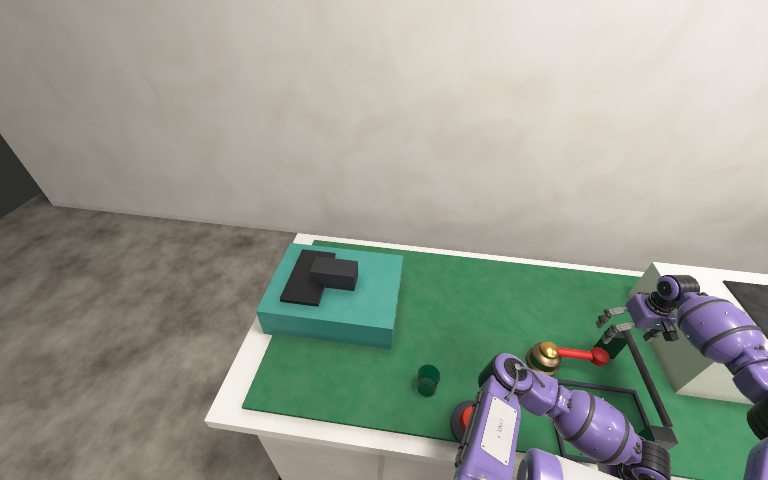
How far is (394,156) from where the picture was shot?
2444 mm

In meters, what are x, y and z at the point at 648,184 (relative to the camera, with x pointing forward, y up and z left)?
(2.327, 0.369, -1.760)

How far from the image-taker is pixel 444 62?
2.010 m

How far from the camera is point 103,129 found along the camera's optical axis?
103.23 inches

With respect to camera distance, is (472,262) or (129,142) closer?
(472,262)

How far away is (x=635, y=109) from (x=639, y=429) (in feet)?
5.862

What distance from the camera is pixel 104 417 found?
1.876m

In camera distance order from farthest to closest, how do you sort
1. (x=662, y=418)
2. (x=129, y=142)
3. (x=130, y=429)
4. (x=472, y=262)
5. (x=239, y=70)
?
(x=129, y=142), (x=239, y=70), (x=130, y=429), (x=472, y=262), (x=662, y=418)

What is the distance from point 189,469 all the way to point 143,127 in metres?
2.276

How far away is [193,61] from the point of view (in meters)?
2.200

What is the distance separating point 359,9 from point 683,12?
5.319 ft

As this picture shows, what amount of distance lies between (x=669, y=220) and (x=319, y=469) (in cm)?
274.0

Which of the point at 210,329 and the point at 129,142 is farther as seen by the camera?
the point at 129,142

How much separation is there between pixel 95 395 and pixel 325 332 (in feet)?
5.498

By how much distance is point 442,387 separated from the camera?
1.155m

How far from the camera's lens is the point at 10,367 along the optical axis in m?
2.069

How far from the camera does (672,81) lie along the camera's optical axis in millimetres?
1919

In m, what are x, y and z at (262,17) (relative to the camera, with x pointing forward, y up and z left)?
(1.985, 1.263, 0.690)

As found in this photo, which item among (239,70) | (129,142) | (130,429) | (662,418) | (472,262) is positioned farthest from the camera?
(129,142)

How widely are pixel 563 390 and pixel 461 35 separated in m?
1.841

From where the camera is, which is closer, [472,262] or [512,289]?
[512,289]

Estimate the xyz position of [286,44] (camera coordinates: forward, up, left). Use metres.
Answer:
(2.061, 1.153, 0.575)

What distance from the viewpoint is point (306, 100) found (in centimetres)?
226.6
